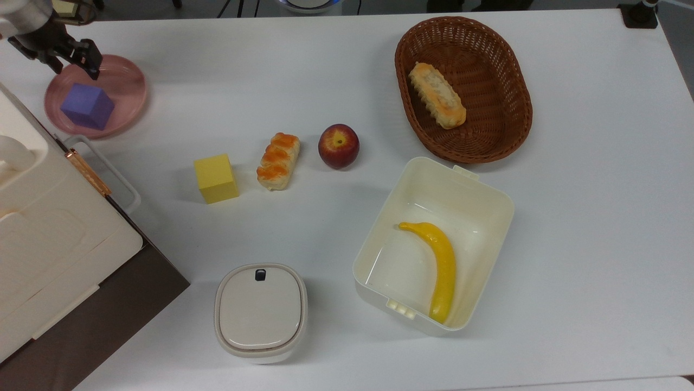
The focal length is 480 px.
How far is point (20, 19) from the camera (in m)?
0.704
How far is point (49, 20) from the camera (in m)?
0.762
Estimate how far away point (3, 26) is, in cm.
70.5
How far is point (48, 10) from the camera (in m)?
0.735
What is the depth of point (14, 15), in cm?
69.4
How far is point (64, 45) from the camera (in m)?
0.802
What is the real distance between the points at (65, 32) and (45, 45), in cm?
4.1
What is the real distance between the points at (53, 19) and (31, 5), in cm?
6.2
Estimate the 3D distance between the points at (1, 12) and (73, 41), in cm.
13.2
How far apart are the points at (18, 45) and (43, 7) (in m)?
0.152
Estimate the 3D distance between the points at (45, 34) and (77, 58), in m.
0.087
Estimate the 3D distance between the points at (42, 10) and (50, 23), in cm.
3.9
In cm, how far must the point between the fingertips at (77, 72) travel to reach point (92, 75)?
4.2
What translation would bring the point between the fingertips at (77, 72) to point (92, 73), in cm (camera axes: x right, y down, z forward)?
3.9, 0.7, -1.9
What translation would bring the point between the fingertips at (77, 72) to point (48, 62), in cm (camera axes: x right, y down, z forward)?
-3.3, -0.8, -3.7
